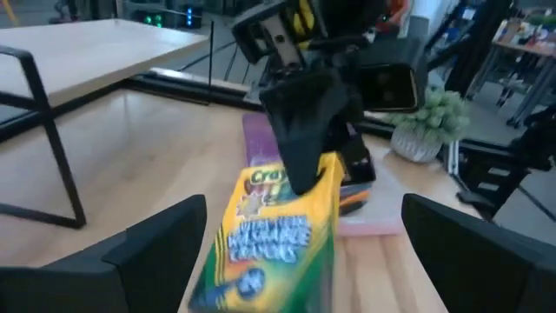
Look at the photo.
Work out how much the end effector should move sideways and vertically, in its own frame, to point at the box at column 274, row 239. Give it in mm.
left by 14 millimeters, down by 36 millimeters

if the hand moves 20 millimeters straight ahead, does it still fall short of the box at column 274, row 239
yes

